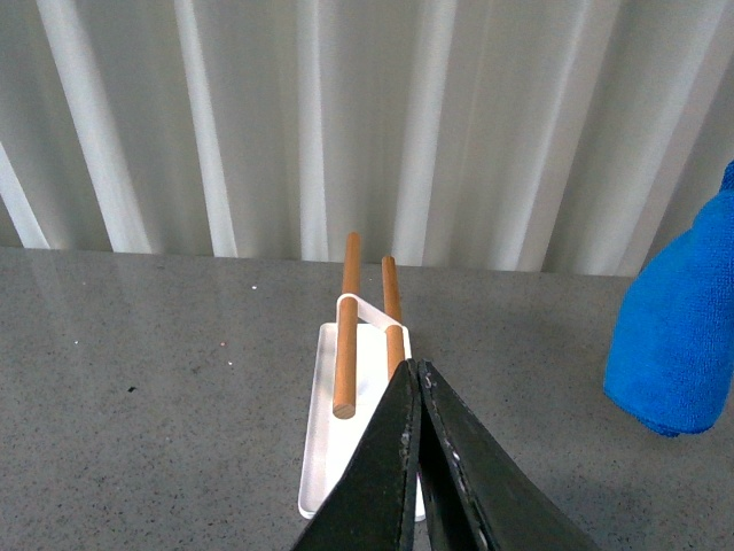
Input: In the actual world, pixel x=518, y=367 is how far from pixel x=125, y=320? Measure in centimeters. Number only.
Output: 48
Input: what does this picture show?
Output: a white tray with two brown rods on it sits on a dark grey speckled surface, with a fuzzy blue object off to the right and a pale curtain behind.
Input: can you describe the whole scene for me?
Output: a dark grey speckled surface stretches back to a pale grey pleated curtain. near the middle is a white tray with two brown rods and a white strip across them, and a bright blue fabric-looking thing is partly cut off at the right edge. dark pointed gripper fingers reach in from the bottom.
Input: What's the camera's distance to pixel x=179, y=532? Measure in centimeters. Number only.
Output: 35
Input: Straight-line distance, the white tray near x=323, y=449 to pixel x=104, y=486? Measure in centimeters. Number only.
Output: 18
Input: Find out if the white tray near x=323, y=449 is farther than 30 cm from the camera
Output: Yes
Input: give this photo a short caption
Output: gripper over a white tray with brown rods
